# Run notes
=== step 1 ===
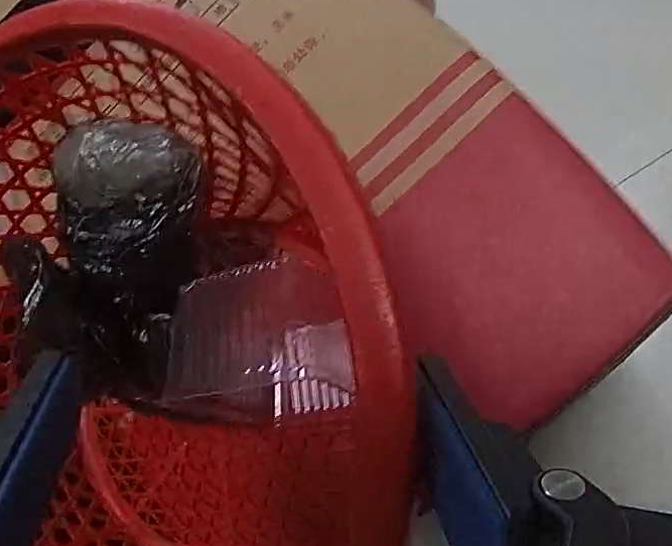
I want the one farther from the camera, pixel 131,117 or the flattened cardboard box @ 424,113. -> flattened cardboard box @ 424,113
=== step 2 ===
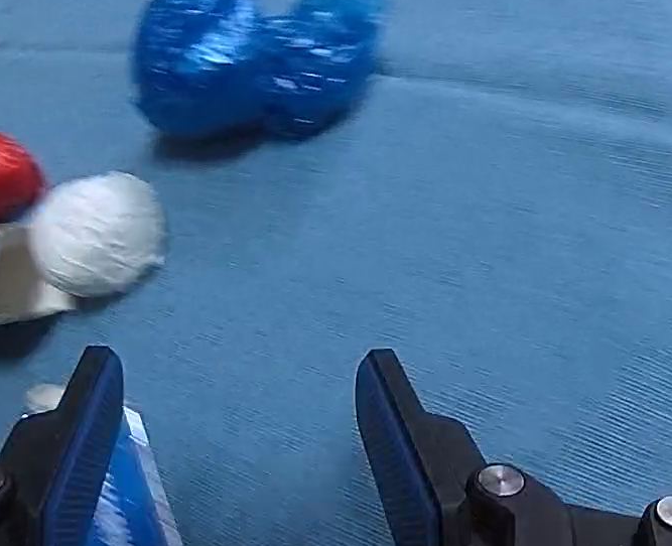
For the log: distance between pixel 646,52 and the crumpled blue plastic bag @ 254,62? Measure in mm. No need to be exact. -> 171
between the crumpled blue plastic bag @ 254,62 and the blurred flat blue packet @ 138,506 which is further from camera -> crumpled blue plastic bag
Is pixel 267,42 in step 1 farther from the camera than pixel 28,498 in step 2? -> Yep
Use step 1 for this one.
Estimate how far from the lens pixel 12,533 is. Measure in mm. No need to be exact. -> 73
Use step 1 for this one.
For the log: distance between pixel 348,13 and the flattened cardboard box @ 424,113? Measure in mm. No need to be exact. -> 69
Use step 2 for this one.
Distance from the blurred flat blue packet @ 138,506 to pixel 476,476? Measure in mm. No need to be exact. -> 137
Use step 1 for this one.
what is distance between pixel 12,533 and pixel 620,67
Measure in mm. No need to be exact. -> 697
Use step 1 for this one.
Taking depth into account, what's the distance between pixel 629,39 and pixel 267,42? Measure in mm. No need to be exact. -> 500
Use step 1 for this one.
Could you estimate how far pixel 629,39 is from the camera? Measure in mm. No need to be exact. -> 608
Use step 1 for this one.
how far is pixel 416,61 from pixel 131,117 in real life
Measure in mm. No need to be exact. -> 133
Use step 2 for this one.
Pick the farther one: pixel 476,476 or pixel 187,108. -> pixel 187,108
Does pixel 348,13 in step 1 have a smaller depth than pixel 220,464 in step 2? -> Nope
